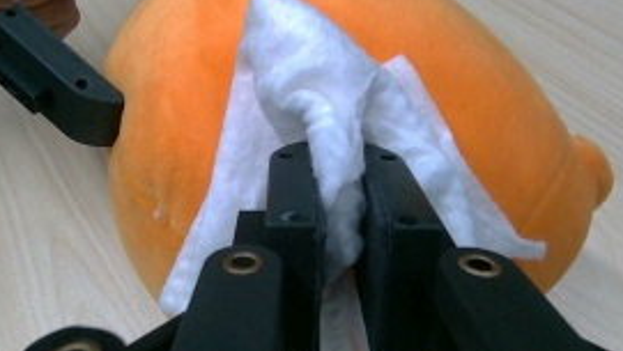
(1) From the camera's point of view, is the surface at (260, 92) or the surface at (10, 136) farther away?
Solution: surface at (10, 136)
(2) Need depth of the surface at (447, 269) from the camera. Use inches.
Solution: 2.6
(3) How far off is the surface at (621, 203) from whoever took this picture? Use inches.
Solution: 8.5
